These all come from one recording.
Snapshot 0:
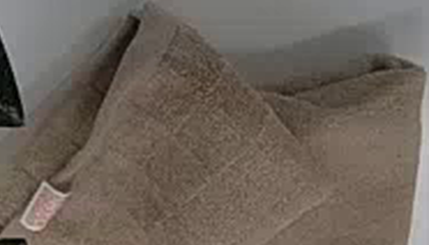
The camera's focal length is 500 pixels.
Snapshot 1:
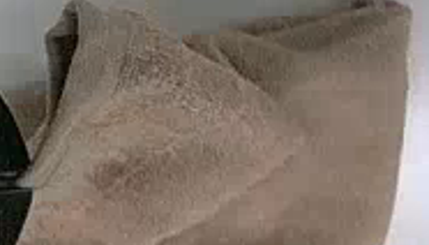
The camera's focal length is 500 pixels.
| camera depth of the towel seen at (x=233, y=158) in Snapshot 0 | 245 millimetres |
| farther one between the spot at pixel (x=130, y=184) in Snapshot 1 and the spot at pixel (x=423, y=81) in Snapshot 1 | The spot at pixel (x=423, y=81) in Snapshot 1 |
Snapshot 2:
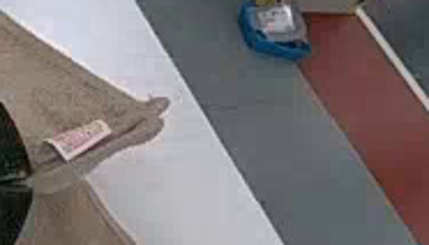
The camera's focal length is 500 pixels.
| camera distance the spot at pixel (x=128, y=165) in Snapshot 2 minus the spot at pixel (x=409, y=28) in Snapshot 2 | -2935 millimetres |
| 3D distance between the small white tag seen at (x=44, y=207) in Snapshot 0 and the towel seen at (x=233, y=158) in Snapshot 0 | 99 millimetres |
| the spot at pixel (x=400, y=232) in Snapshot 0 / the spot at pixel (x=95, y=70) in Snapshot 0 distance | 227 millimetres |
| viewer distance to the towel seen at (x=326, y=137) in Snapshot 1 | 284 millimetres |
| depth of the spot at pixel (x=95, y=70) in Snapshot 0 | 255 millimetres |
